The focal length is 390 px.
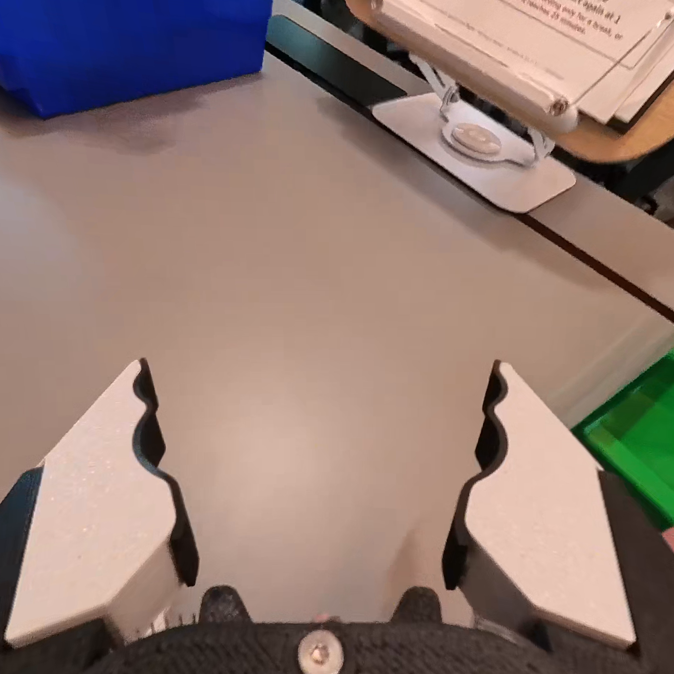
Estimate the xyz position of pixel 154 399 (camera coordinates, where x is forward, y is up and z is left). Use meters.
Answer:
(0.120, -0.021, 0.059)

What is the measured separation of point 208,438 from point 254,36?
0.466 m

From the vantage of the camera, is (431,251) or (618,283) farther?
(618,283)

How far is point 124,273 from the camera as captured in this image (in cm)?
26.6

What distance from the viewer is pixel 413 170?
0.444 m

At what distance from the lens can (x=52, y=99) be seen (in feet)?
1.140

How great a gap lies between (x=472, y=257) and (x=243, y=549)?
308 mm

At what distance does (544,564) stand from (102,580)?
72 millimetres

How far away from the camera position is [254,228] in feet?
1.065

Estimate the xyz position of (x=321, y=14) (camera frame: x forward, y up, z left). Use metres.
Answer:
(2.375, 1.734, 0.097)

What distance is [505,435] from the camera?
0.298ft

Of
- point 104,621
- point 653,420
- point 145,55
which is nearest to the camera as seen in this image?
point 104,621

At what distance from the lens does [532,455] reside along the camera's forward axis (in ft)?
0.279

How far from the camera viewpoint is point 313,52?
0.583 m

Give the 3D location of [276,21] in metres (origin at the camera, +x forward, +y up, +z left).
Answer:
(0.627, 0.451, 0.091)

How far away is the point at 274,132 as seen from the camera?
429mm

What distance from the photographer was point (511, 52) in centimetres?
35.0

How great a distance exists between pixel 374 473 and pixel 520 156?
455mm

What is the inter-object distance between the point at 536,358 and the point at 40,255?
1.180 feet

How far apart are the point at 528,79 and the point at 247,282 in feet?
0.881

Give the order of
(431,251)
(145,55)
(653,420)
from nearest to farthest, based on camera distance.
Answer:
(653,420)
(431,251)
(145,55)

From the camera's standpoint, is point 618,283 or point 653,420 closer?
point 653,420
